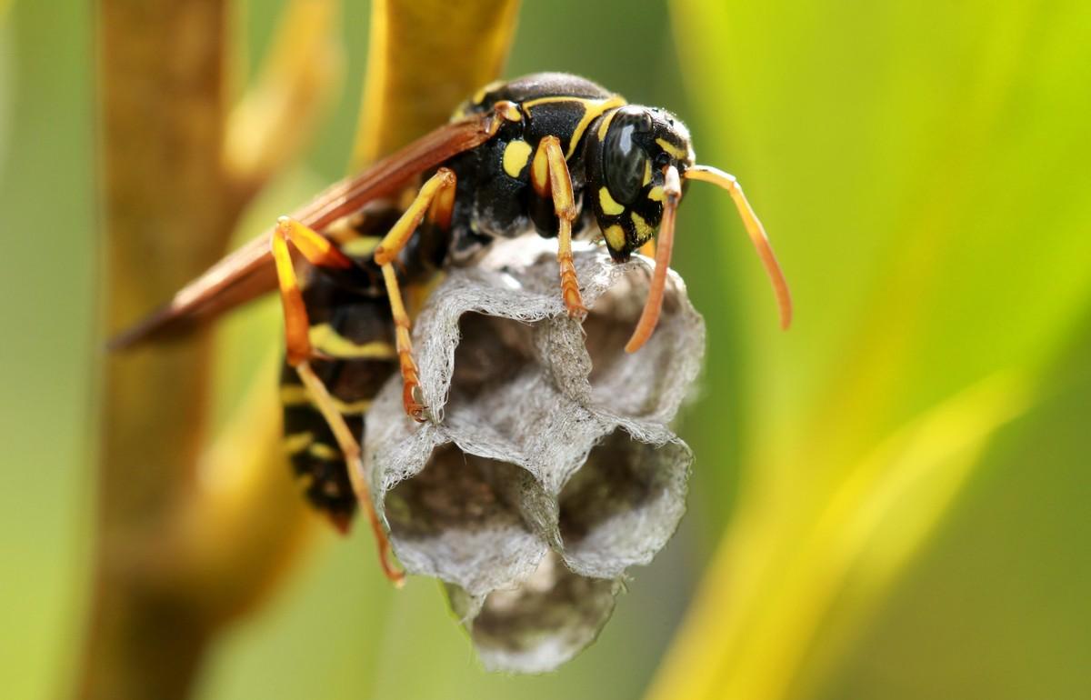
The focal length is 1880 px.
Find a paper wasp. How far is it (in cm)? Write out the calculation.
Position in the image: (446, 220)
Endpoints: (119, 345), (681, 122)
Size in pixels = sqrt((681 - 119)**2 + (345 - 122)**2) = 605 px
Actual size ~ 1.8 cm
Distance from the camera = focal length * actual size / size in pixels = 1880 * 1.8 / 605 = 5.6 cm
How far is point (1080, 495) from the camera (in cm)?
5.6
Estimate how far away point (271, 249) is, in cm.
5.5
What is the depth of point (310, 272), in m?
0.058
